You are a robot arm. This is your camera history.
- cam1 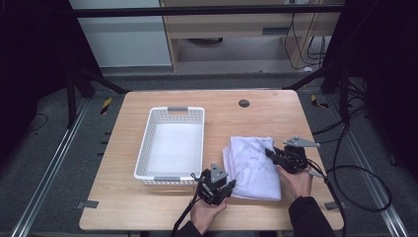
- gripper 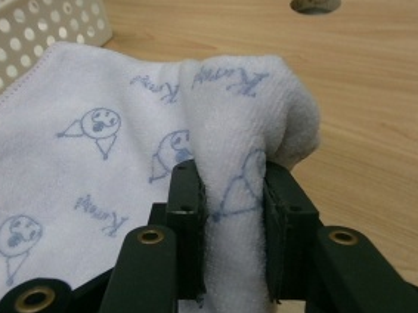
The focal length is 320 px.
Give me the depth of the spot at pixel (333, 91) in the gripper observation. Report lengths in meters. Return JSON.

{"result_m": 0.244}

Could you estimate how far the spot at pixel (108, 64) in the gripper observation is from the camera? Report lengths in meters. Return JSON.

{"result_m": 0.152}

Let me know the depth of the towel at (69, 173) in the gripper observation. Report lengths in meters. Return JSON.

{"result_m": 0.117}

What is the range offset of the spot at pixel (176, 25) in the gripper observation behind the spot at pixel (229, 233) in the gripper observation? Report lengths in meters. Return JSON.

{"result_m": 0.257}

